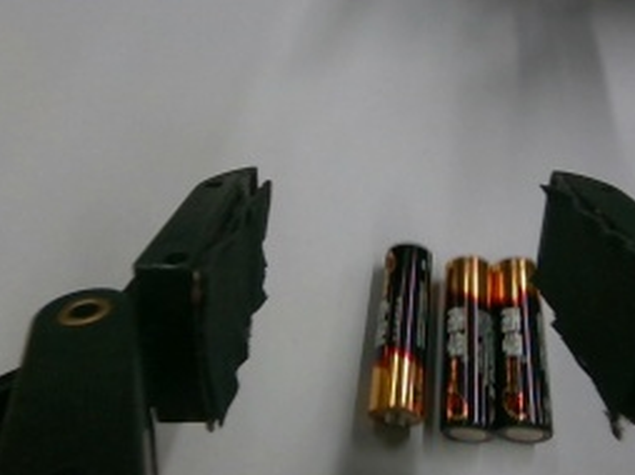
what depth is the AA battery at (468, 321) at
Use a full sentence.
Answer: From where the picture was taken, the AA battery at (468, 321) is about 0.148 m away.
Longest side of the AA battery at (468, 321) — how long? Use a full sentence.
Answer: Based on the photo, the length of the AA battery at (468, 321) is estimated at 0.049 m.
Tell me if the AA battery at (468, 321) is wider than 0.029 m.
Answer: no
